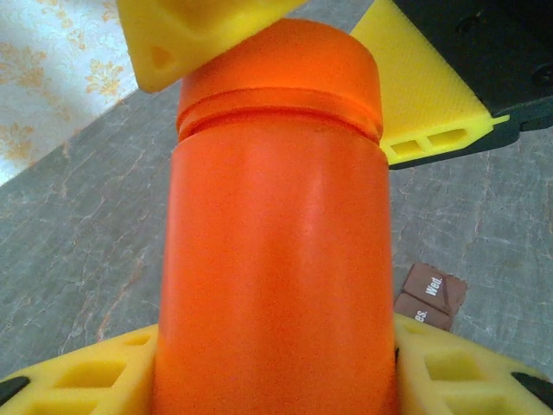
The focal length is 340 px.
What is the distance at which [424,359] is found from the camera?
2.58 inches

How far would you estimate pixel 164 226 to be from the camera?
1.141 feet

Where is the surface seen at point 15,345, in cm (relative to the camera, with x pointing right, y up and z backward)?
(-23.0, -12.3, -30.1)

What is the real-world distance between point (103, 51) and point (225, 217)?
1.606ft

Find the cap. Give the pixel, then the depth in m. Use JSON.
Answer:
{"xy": [281, 78], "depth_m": 0.064}

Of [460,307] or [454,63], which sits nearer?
[454,63]

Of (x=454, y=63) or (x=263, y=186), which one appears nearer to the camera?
(x=263, y=186)

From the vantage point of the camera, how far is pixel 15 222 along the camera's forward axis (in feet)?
1.27

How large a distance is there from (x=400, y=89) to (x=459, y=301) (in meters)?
0.20

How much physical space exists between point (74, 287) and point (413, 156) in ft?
1.09

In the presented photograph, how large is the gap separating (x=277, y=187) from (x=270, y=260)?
0.51 inches

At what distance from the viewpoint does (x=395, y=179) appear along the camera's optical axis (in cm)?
33.3

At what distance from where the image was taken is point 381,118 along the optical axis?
0.251ft

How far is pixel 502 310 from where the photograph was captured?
0.25 metres

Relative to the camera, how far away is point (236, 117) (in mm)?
67

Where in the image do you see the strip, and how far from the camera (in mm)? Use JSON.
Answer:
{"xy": [432, 294], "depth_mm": 243}

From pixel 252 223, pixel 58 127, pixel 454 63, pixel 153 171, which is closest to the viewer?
pixel 252 223

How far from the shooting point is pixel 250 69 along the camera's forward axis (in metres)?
0.07

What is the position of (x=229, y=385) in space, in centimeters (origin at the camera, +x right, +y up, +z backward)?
(-0.7, -3.0, -5.7)
